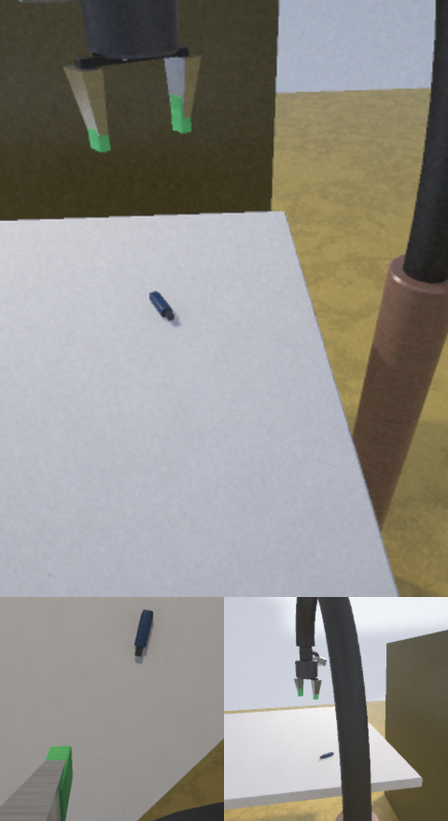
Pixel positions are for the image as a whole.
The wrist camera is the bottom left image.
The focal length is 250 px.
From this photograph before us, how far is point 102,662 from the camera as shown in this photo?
0.314 metres

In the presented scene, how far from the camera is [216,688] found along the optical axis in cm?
32.9

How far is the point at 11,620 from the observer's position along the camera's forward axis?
0.963 feet

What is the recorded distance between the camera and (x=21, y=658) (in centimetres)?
31.0

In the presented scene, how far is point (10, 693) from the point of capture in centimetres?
32.5

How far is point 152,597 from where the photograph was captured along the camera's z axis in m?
0.290

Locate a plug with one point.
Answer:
(143, 631)
